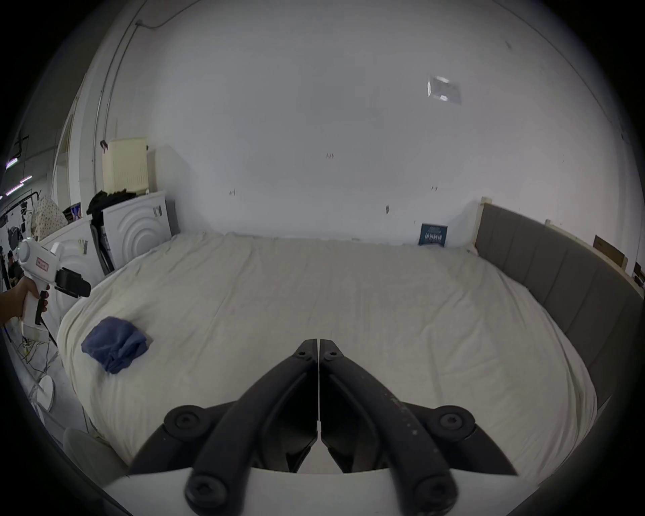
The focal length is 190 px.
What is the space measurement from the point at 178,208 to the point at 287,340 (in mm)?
1503

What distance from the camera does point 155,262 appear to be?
71.3 cm

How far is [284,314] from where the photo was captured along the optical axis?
0.48m

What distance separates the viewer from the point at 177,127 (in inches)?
37.45

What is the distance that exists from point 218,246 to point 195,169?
0.70 meters

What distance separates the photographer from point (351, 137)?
89.5 cm

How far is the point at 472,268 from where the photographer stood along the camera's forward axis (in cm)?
69.7

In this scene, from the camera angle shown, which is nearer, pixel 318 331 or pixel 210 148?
pixel 318 331

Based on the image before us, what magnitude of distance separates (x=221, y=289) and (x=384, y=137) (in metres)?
1.05

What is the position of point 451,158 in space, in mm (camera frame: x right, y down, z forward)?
(741, -575, 835)

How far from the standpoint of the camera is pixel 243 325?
432 mm

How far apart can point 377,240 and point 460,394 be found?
0.94m

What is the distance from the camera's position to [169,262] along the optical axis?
71.9 centimetres

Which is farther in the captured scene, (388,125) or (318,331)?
(388,125)

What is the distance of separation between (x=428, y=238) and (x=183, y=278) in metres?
1.28

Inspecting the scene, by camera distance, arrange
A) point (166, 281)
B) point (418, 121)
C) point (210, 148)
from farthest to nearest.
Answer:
point (210, 148) > point (418, 121) > point (166, 281)

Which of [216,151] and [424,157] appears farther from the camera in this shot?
[216,151]

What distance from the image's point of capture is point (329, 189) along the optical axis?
40.73 inches

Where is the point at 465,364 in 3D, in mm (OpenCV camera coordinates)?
(320, 239, 306)

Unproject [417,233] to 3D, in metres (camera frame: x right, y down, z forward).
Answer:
(0.569, -0.150, 1.052)

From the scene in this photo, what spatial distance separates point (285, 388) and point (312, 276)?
1.967ft

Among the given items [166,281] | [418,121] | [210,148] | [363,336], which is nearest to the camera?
[363,336]

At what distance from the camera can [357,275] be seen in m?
0.67
